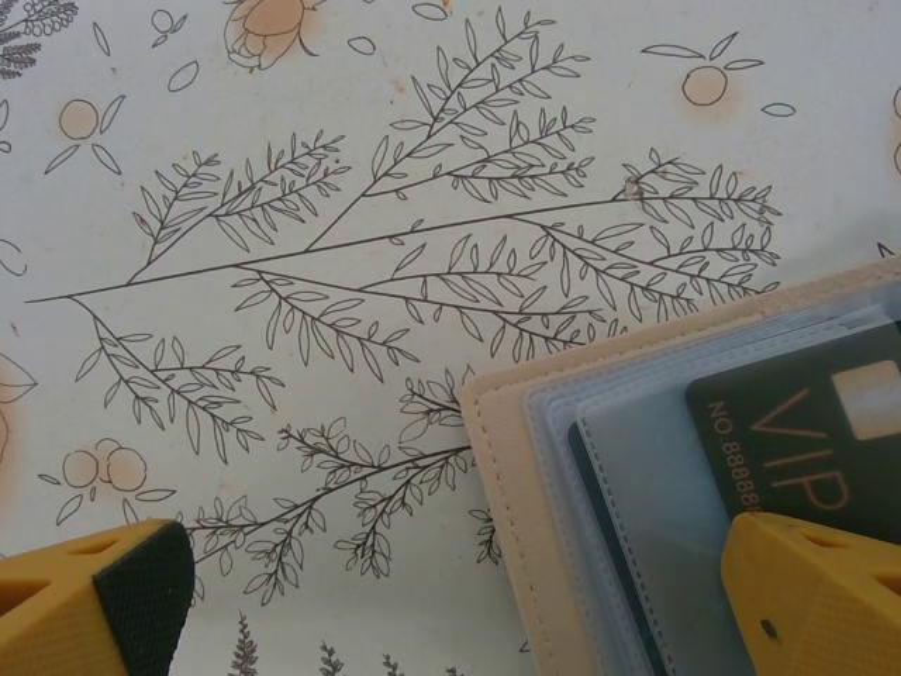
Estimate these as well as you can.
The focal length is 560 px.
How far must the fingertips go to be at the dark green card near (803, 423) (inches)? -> Approximately 2.5 in
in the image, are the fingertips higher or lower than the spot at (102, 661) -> Higher
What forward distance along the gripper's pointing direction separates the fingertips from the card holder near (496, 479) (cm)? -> Approximately 1.5 cm
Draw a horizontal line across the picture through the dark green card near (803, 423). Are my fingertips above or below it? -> Below
